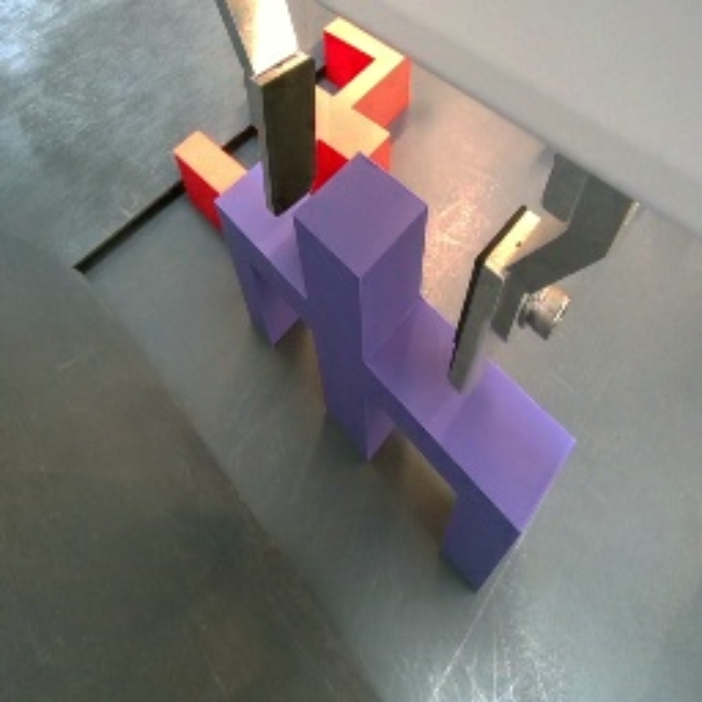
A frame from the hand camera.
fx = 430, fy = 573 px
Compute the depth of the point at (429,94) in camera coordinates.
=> 0.326 m
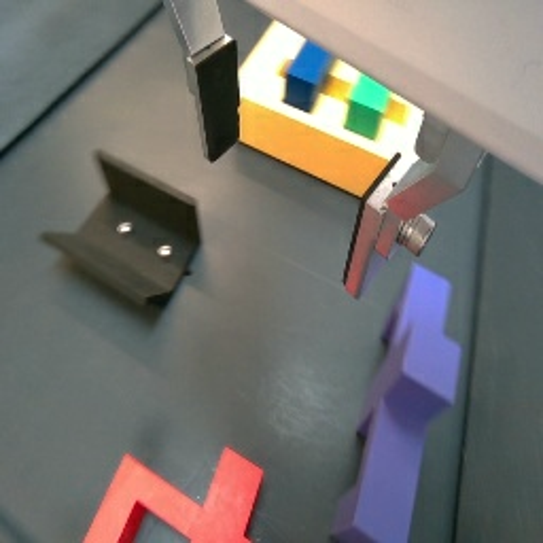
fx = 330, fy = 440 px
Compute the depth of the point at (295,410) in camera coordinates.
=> 0.281 m
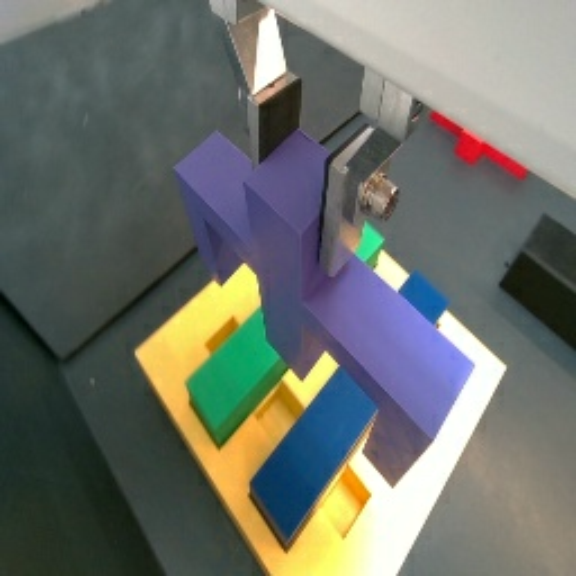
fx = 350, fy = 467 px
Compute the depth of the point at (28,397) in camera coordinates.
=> 0.269 m
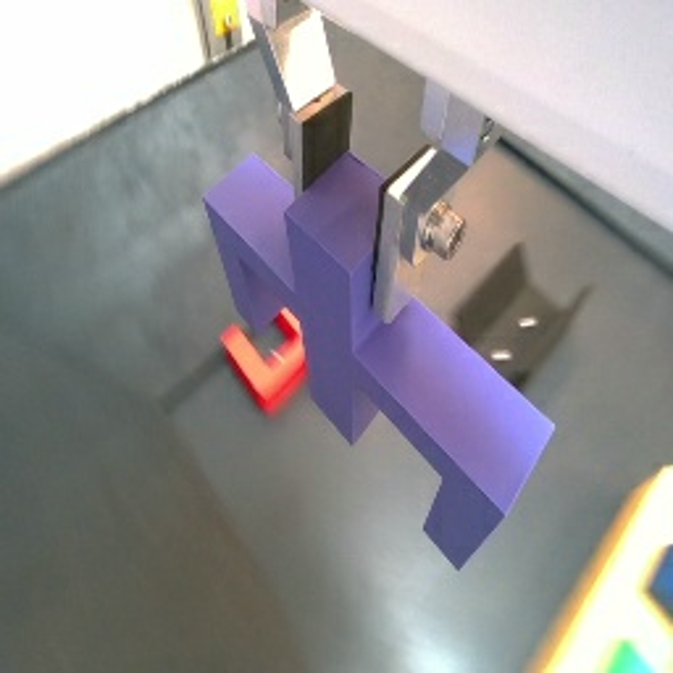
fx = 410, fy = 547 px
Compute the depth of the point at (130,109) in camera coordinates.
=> 0.416 m
